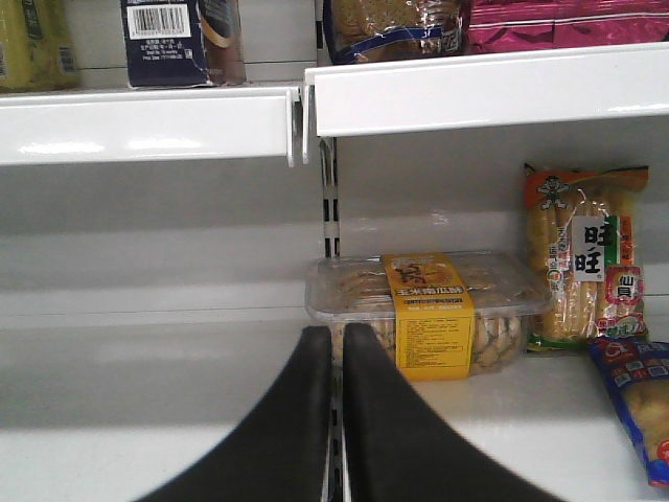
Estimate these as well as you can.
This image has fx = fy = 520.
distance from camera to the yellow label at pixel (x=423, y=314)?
0.476 m.

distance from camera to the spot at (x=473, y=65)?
0.226 m.

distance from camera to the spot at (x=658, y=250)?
0.619 m.

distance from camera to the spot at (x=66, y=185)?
0.618 m.

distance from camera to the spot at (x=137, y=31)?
0.264 m.

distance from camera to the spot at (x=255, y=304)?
0.656 m.

